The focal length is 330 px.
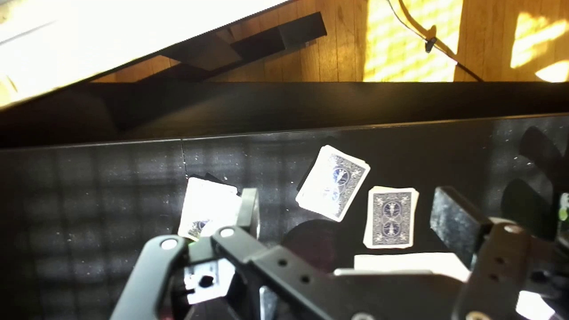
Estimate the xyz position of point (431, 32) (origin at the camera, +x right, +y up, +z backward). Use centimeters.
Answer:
(53.0, 47.7, -119.5)

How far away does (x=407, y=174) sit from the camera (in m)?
0.44

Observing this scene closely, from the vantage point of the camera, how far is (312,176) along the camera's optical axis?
1.457 feet

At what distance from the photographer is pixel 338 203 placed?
17.80 inches

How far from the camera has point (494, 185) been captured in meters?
0.45

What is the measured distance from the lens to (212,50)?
889 mm

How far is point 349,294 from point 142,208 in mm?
438

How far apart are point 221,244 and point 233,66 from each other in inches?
43.14

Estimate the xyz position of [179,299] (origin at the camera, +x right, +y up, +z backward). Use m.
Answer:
(-0.032, -0.040, -0.096)

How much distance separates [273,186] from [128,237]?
22.1cm

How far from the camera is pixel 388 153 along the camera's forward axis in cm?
43.8

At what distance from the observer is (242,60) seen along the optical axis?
1163 millimetres

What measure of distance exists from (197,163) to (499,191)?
419mm

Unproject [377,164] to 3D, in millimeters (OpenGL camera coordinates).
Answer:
(123, -2, -441)

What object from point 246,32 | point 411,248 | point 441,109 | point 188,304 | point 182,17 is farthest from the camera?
point 246,32

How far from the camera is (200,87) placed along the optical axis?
0.93 metres

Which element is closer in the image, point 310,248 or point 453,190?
point 453,190

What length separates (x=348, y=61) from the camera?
1.21 m

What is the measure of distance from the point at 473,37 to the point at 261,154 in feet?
3.75

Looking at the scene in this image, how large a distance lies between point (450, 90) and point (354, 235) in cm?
77.0

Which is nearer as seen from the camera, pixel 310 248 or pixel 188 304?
pixel 188 304

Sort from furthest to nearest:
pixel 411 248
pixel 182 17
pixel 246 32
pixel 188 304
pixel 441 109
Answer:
pixel 246 32 > pixel 441 109 > pixel 411 248 > pixel 182 17 > pixel 188 304

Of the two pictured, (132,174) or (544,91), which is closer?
(132,174)
